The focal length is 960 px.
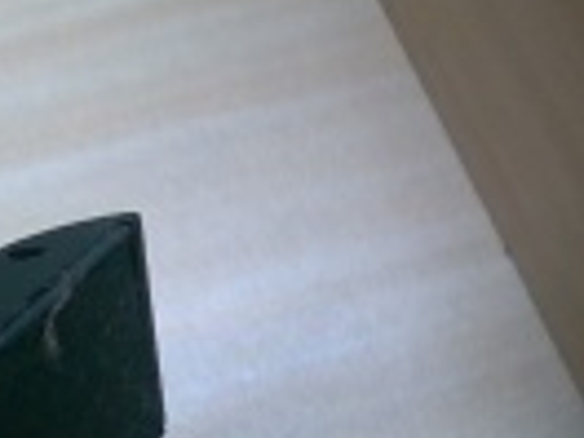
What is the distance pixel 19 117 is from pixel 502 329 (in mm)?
85

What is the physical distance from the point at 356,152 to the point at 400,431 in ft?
0.153

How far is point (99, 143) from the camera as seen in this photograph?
0.160 metres

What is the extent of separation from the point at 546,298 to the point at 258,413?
40mm

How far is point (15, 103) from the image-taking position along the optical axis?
0.550 ft

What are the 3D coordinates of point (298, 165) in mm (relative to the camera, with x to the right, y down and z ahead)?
(2, -8, 152)

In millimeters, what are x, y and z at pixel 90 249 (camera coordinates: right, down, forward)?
(-16, 3, 86)

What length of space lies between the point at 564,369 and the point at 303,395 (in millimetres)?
34

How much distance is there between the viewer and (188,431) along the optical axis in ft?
0.426

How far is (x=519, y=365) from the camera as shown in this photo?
126mm

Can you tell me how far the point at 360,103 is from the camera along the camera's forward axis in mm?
157

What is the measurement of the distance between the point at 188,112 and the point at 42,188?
0.024 metres

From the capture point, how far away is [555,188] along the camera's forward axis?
0.346 feet

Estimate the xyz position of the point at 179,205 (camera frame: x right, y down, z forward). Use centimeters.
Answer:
(-1.6, -0.2, 15.1)

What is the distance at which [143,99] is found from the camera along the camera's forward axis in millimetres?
164

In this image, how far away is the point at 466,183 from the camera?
0.473 ft

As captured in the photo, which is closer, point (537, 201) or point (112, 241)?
point (112, 241)

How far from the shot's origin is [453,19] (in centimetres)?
12.5

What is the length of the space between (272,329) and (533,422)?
38 mm
